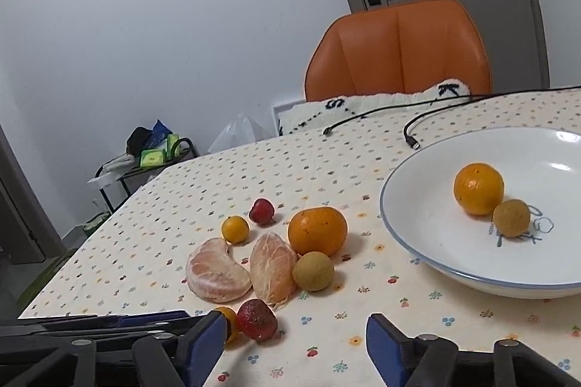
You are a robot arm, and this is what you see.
Between the dark red fruit at (258, 323) and the orange at (478, 185), which one is actually bigger?
The orange.
To place the dark red fruit at (258, 323) at the small brown fruit at (511, 216), which direction across the image would it travel, left or right?
Right.
In this photo, which way must the small brown fruit at (511, 216) travel vertically to reach the dark red fruit at (258, 323): up or down?
Down.
